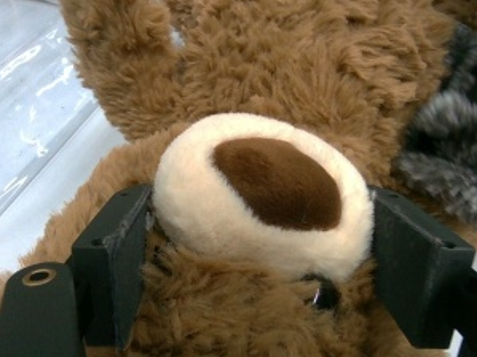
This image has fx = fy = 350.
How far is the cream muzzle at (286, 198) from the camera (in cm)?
9.4
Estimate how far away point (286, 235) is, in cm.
8.7
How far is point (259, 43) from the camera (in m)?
0.15
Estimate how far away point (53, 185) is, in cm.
22.5
